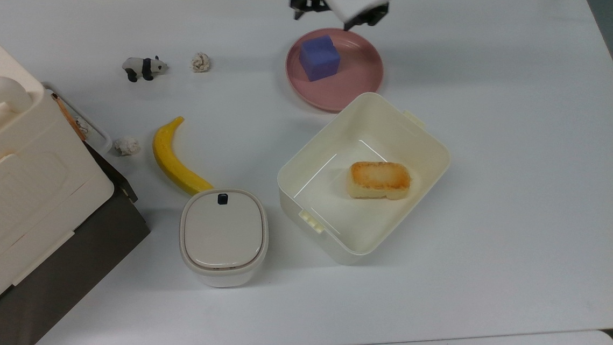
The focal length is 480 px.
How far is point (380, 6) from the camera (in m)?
0.743
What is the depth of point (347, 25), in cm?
82.4
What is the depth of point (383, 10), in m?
0.742
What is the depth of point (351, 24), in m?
0.807
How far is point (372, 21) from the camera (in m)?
0.783
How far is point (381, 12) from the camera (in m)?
0.748
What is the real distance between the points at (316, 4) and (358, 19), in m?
0.073
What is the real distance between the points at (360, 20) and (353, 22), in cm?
2.1
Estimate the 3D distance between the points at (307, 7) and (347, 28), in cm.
10.0
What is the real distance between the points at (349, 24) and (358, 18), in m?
0.053
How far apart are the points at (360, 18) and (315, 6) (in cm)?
7.9
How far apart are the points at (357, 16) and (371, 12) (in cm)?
4.5
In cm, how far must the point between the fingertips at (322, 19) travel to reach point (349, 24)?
4.7
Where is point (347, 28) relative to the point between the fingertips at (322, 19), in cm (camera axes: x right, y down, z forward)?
4.4, 1.5, -0.2
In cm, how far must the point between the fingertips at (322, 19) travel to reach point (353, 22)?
5.6
